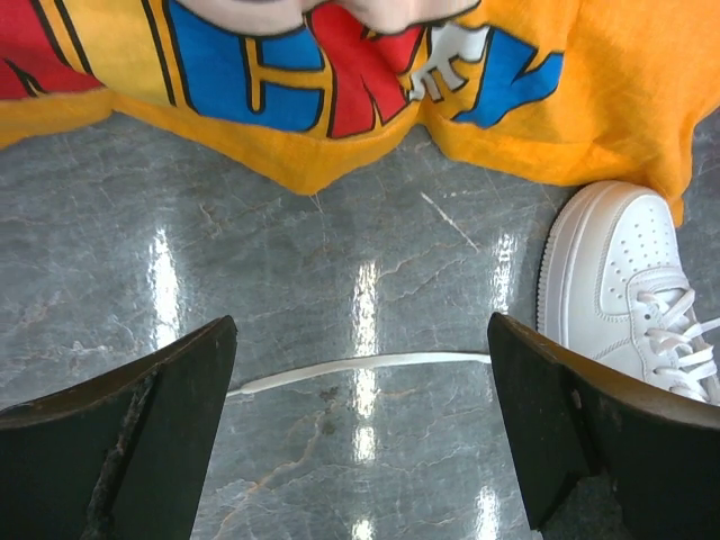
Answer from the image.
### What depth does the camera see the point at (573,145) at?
Approximately 313 mm.

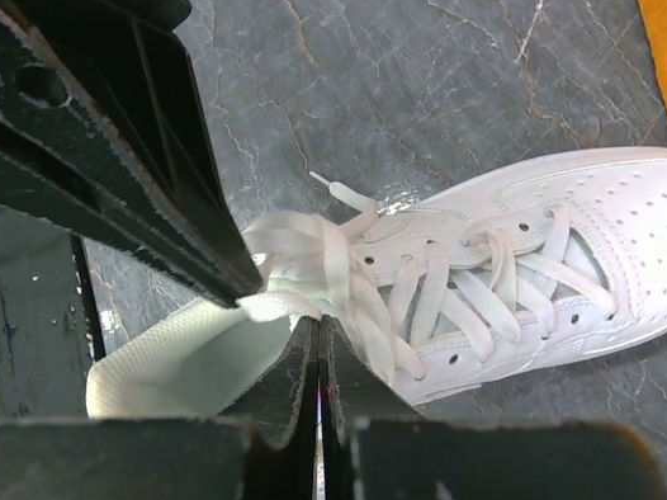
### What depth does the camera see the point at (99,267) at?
Approximately 324 mm.

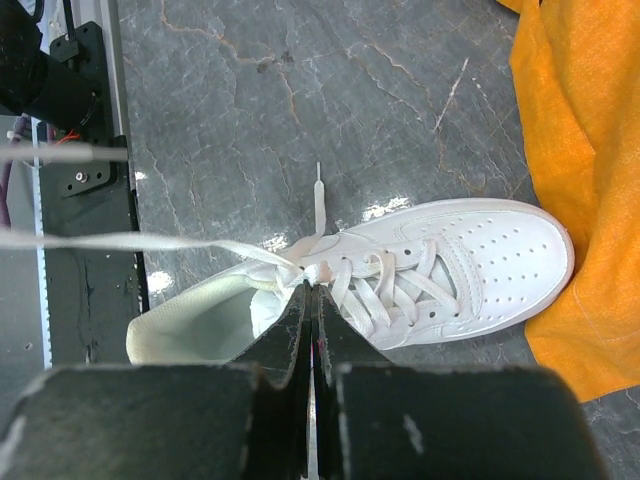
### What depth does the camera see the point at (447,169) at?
Approximately 306 mm.

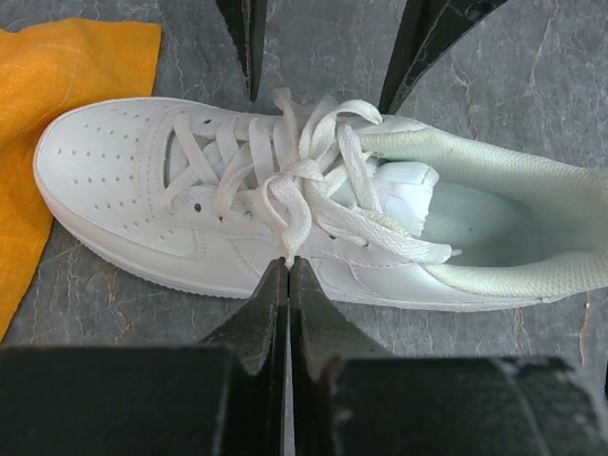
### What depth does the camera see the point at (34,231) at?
Approximately 249 mm.

